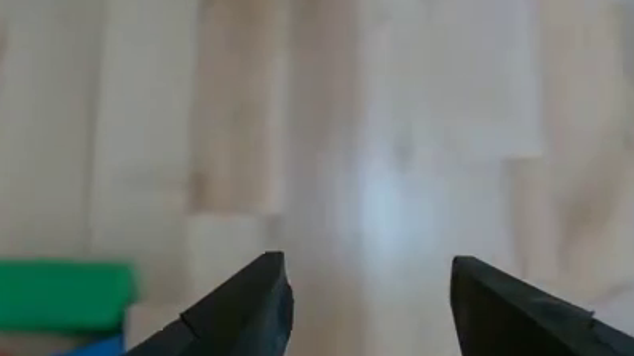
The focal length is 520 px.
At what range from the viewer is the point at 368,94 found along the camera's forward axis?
257 mm

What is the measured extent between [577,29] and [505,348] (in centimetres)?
24.7

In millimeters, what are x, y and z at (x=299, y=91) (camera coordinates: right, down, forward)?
(-8, -42, 254)

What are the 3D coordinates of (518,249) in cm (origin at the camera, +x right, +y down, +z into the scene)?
(9.8, 3.5, 24.8)

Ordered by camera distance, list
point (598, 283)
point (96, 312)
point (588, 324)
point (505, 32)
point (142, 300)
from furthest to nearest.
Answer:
point (505, 32) > point (598, 283) > point (142, 300) > point (96, 312) > point (588, 324)

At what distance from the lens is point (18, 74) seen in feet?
0.80

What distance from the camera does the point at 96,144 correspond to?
0.788 ft

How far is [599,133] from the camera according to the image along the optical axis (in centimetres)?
26.4

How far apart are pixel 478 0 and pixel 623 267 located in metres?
0.15

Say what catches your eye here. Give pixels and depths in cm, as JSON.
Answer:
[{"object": "green block", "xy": [45, 294], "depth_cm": 20.1}]

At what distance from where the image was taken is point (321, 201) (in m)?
0.24

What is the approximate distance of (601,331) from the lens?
0.07 metres

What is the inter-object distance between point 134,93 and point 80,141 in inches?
1.31

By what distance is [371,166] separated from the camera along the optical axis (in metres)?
0.25

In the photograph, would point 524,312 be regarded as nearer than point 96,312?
Yes

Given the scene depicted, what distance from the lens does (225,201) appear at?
24.0 centimetres

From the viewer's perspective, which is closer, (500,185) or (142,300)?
(142,300)

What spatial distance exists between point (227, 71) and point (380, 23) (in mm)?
81
